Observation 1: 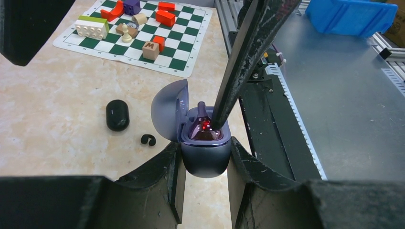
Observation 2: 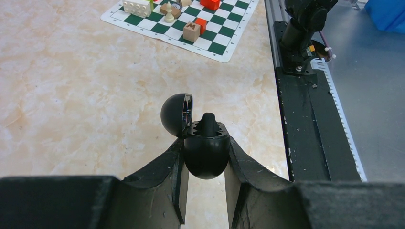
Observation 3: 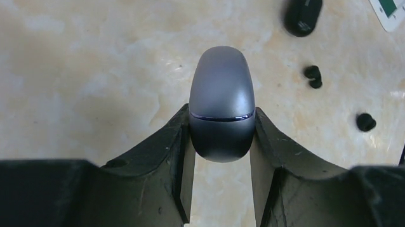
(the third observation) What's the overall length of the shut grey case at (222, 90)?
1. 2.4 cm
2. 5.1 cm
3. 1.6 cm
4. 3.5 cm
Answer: 2
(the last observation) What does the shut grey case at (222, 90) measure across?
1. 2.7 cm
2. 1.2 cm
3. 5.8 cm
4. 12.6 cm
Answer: 1
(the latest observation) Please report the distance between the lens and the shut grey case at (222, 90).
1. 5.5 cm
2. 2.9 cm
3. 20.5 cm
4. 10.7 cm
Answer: 4
